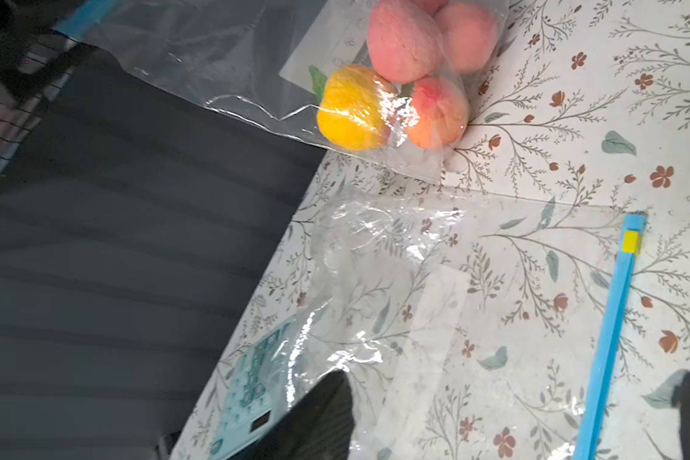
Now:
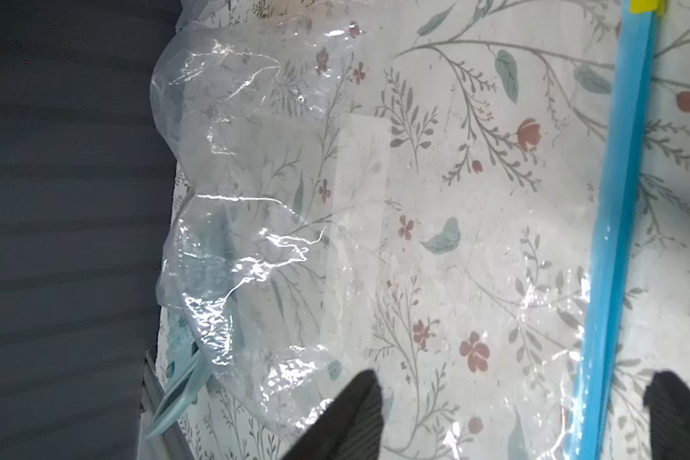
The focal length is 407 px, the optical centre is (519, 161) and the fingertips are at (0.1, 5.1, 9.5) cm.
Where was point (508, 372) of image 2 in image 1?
[526, 458]
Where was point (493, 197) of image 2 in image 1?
[533, 337]
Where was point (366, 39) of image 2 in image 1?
[463, 221]
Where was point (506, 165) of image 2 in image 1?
[544, 318]
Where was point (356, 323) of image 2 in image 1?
[412, 417]
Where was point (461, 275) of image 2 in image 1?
[504, 387]
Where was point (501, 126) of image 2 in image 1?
[544, 294]
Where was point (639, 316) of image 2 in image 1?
[612, 421]
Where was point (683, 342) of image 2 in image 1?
[635, 438]
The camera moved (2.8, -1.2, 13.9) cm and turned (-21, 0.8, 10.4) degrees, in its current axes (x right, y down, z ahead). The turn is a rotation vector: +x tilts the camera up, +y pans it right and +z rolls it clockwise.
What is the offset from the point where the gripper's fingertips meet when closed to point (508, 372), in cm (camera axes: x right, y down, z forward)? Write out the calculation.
Same point in image 1: (526, 458)
Lens distortion: small, but non-square pixels can throw off triangulation
Depth ≈ 16.9 cm
Right of the camera ≈ -0.5 cm
Down from the camera ≈ 8.2 cm
Offset = (right, down, depth) - fingertips = (-0.5, 8.2, 16.9) - (0.1, 5.1, 9.5) = (-0.6, 3.1, 7.4) cm
Would the fingertips close on that exact spot? no
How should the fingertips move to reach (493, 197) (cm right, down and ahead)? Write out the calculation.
Same point in image 1: (533, 337)
Lens distortion: small
Corrected for the turn = (533, 337) rotated by (21, -0.8, -10.4) degrees = (542, 174)
Disparity in x = 542 - 493 = 49 px
Pixels from centre = 542 - 519 = 23 px
Depth = (focal length · move right - pixels from centre · move ahead) / disparity = (407 · 2.8 - 23 · 13.9) / 49 = (1139.6 - 319.7) / 49 = 819.9 / 49 = 16.7 cm
Right of the camera = (x - centre x) · depth / focal length = (493 - 519) · 16.7 / 407 = -1.1 cm
Down from the camera = (y - centre y) · depth / focal length = (197 - 161) · 16.7 / 407 = 1.5 cm
Offset = (right, down, depth) - fingertips = (-1.1, 1.5, 16.7) - (0.1, 5.1, 9.5) = (-1.2, -3.6, 7.2) cm
Would the fingertips close on that exact spot? no
